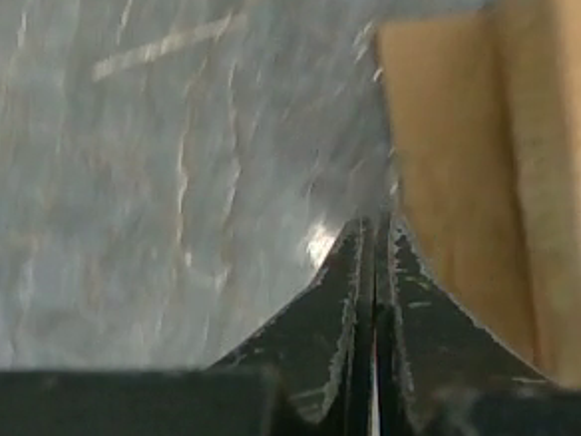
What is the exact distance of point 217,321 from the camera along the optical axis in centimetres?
34.2

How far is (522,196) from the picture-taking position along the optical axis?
11.94 inches

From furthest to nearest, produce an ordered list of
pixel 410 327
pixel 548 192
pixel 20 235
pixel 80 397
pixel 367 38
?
pixel 20 235, pixel 367 38, pixel 548 192, pixel 410 327, pixel 80 397

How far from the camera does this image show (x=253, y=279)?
0.337 metres

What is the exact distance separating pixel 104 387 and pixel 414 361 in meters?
0.052

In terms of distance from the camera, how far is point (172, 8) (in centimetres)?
32.6

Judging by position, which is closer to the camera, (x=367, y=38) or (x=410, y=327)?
(x=410, y=327)

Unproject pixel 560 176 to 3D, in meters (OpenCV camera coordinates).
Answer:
(0.081, -0.012, 0.227)

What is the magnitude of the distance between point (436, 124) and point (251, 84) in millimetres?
79

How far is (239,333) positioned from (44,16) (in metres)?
0.156

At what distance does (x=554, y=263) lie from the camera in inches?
10.03

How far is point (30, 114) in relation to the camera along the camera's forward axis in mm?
340

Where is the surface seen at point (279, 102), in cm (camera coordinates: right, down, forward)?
(-0.4, -4.8, 32.5)

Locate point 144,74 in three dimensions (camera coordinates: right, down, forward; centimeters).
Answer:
(-6.1, -6.0, 33.1)

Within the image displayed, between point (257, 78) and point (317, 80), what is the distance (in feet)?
0.082

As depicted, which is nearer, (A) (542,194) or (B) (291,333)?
(B) (291,333)

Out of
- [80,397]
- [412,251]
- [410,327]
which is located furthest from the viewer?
[412,251]

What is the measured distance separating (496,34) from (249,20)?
102 millimetres

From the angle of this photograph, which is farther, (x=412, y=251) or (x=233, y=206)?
(x=233, y=206)

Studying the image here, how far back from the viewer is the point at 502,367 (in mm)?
81

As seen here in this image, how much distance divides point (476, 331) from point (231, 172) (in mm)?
247

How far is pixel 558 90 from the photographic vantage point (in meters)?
0.213

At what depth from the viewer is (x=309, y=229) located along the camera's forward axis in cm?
33.1
